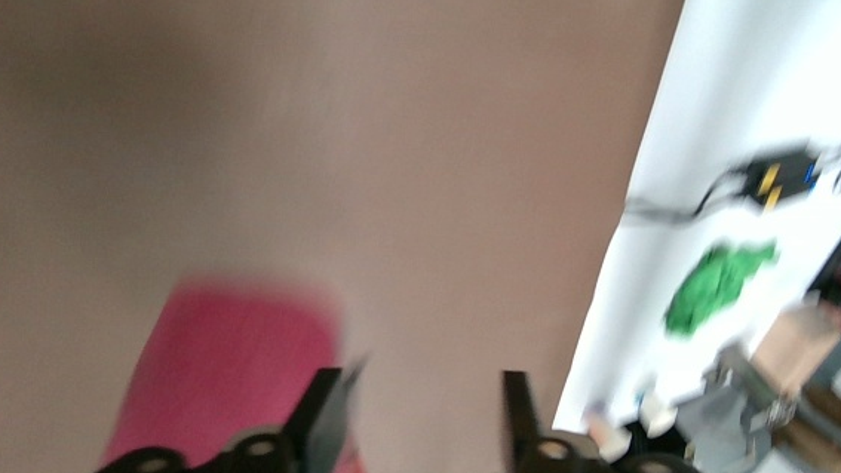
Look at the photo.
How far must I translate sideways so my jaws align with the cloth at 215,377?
left 10.0 centimeters
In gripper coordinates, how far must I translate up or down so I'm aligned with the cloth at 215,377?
down 2.4 centimeters
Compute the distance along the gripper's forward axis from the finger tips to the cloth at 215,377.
approx. 9.3 centimeters
